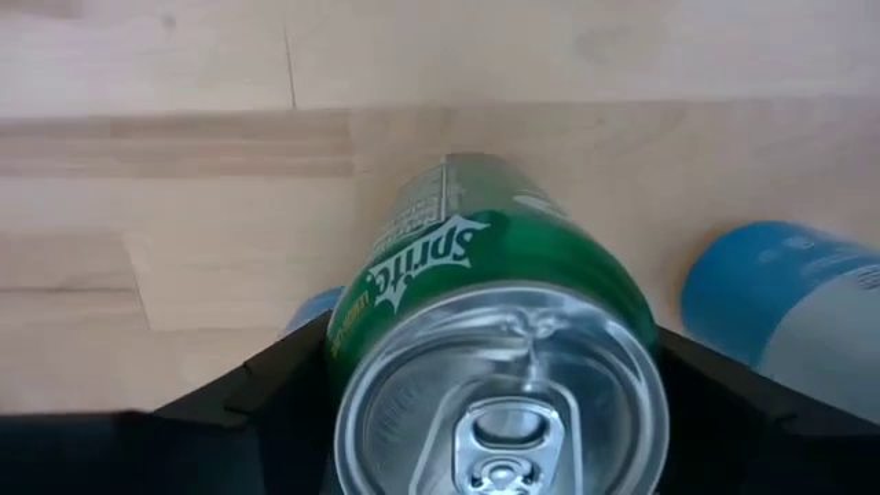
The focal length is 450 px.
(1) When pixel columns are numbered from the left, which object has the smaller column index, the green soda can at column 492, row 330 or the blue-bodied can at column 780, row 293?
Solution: the green soda can
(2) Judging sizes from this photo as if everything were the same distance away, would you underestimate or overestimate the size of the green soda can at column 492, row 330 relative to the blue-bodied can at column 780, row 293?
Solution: overestimate
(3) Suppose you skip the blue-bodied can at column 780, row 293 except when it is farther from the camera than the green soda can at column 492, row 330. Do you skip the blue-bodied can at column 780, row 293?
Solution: no
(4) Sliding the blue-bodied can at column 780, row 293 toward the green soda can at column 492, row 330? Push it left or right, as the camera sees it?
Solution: left
